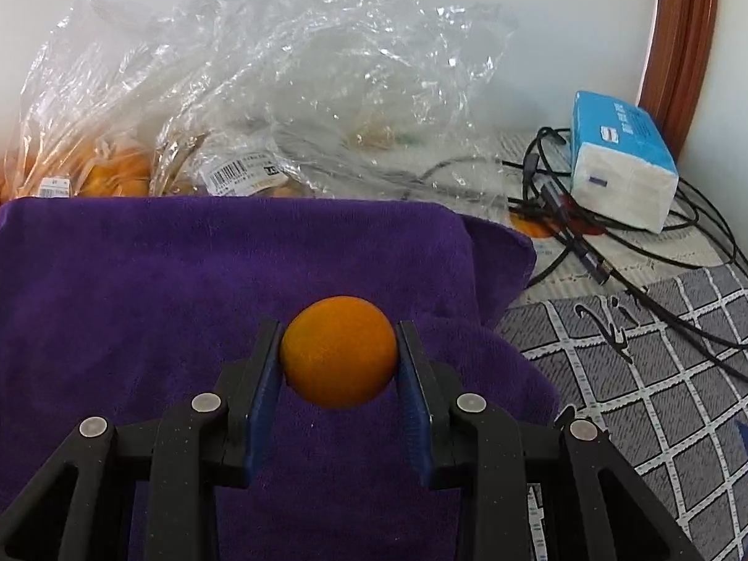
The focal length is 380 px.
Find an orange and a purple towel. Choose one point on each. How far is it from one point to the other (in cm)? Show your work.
Orange: pixel (339, 347), depth ≈ 9.8 cm
Purple towel: pixel (113, 308), depth ≈ 20.0 cm
Offset across the image ≈ 13.8 cm
Depth offset = 20.0 - 9.8 = 10.2 cm
Distance = √(offset across the image² + depth offset²) = √(13.8² + 10.2²) = 17.2 cm
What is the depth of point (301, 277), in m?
0.210
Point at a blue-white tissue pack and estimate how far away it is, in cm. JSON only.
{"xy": [624, 174], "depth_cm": 22.0}
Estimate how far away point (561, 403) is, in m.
0.145
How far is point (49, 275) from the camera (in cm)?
21.6
